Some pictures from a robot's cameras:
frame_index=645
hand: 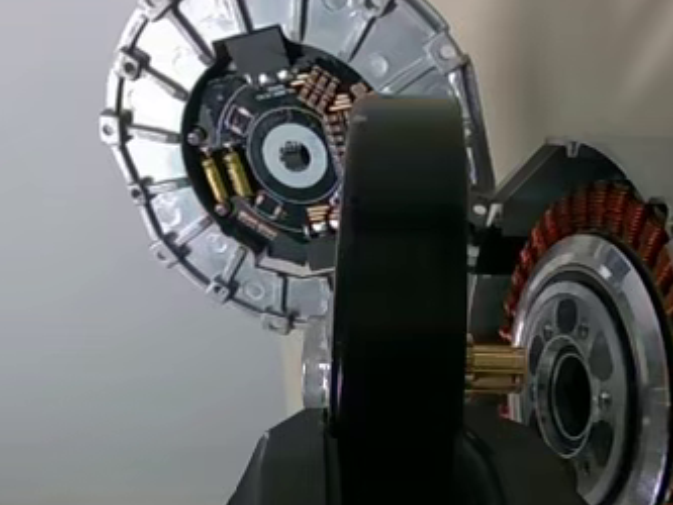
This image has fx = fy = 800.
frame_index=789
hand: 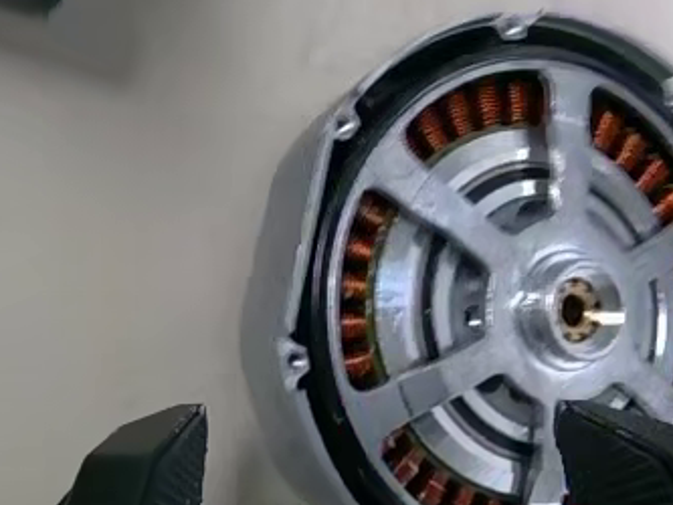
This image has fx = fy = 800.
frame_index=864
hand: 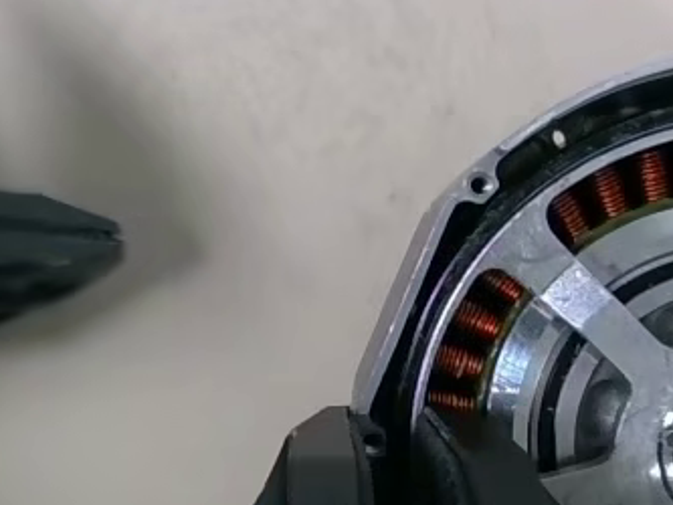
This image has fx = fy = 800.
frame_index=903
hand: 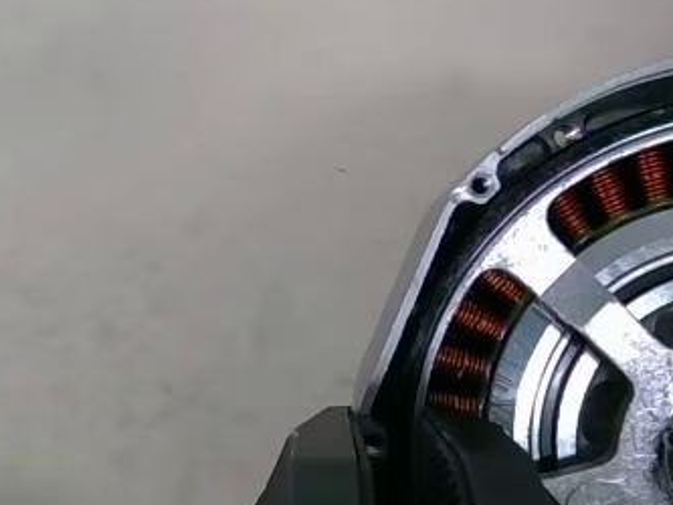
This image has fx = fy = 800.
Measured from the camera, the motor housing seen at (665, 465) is 90 mm away.
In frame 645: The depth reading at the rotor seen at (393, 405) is 84 mm.
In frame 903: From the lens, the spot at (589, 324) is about 94 mm away.
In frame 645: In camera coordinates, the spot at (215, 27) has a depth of 176 mm.
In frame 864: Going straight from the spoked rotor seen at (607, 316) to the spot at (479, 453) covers 27 mm.
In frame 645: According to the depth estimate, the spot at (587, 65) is 193 mm from the camera.
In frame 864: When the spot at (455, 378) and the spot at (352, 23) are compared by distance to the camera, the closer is the spot at (455, 378).
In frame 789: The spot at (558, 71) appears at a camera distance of 138 mm.
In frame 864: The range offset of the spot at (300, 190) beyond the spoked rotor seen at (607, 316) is 98 mm.
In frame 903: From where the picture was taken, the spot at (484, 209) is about 99 mm away.
